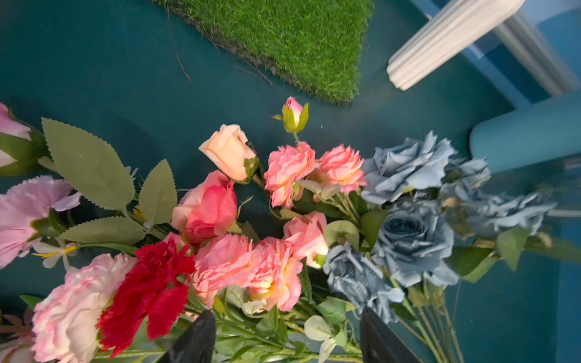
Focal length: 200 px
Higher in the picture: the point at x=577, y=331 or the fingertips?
The fingertips are higher in the picture.

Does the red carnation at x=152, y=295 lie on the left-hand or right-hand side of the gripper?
Relative to the gripper, the red carnation at x=152, y=295 is on the left.

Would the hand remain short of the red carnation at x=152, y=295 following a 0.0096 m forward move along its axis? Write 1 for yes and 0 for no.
1

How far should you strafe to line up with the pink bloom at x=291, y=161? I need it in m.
The left/right gap between the gripper fingers and the pink bloom at x=291, y=161 measures 0.005 m right.

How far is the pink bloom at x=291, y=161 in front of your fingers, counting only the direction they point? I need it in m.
Measured along the approach axis, the fingertips are short of the pink bloom at x=291, y=161 by 0.126 m.

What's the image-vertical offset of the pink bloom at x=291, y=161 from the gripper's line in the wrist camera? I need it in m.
The up/down move of the end effector in its own frame that lines it up with the pink bloom at x=291, y=161 is 0.027 m up.

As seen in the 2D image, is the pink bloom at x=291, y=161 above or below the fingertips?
In the 2D image, the pink bloom at x=291, y=161 is above the fingertips.

